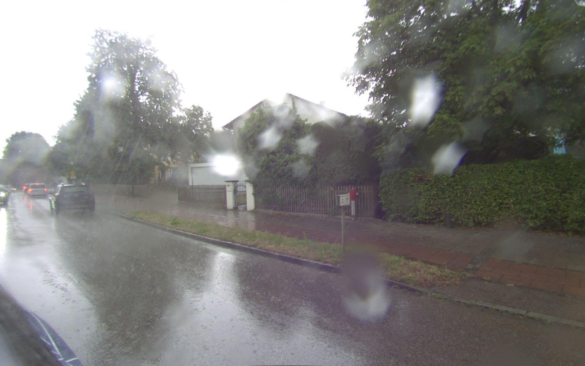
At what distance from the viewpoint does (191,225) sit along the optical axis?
10147 mm

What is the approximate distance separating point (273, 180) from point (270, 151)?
1221mm

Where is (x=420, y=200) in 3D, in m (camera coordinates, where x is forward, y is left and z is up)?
(8.47, -3.68, -0.50)

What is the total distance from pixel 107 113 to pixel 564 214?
98.4 feet

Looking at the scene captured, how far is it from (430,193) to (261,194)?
22.4ft

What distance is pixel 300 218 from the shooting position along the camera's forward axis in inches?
426

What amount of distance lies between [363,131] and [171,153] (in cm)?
2481

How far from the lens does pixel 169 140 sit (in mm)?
30693

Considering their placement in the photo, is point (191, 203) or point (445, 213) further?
point (191, 203)

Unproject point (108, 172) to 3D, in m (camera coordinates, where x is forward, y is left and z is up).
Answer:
(31.34, 18.46, 0.96)

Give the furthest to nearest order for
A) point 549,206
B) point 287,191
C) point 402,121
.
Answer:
point 287,191 → point 402,121 → point 549,206

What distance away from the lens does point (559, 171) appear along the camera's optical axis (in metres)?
6.51

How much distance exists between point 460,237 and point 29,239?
1130 centimetres

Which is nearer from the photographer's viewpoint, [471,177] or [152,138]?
[471,177]

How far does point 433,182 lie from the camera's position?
324 inches

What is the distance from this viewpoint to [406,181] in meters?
8.66

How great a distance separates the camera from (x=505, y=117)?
8246 millimetres

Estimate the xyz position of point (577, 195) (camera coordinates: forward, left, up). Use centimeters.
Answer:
(638, -608, -28)

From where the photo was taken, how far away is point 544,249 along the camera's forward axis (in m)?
6.38

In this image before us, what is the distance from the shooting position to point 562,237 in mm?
6431

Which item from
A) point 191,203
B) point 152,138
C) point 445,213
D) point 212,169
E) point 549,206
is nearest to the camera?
point 549,206

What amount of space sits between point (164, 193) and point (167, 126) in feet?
22.8
